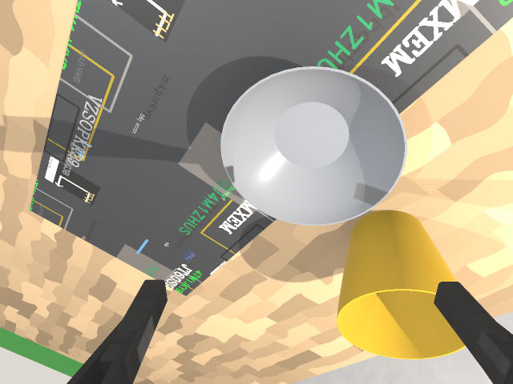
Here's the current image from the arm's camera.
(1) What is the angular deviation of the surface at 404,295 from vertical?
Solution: 9 degrees
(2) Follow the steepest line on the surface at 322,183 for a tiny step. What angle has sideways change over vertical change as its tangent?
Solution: 50 degrees
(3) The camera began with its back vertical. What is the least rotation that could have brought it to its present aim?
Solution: 50 degrees
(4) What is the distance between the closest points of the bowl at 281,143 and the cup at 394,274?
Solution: 1.0 inches
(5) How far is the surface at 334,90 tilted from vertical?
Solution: 48 degrees
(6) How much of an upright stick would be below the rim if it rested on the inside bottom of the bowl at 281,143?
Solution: 1.3 inches
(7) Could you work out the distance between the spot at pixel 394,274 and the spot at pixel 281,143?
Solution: 4.9 inches
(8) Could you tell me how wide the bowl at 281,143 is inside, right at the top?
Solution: 4.8 inches
